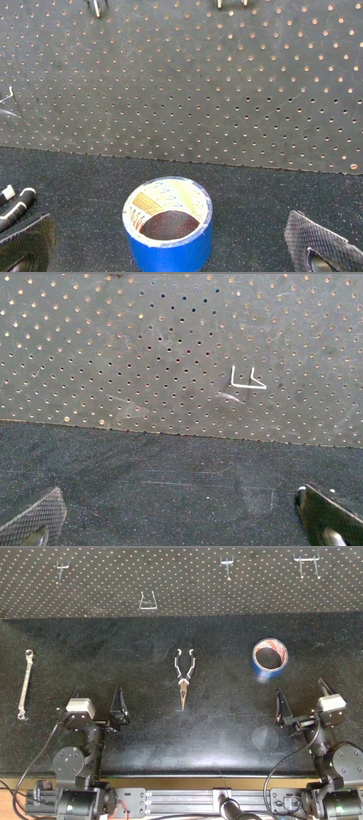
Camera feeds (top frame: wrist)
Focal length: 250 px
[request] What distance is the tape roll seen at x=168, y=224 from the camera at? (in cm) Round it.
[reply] 29 centimetres.
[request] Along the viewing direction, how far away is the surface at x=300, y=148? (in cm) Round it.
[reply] 35 centimetres.
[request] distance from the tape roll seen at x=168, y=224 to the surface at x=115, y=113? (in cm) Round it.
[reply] 19 centimetres.
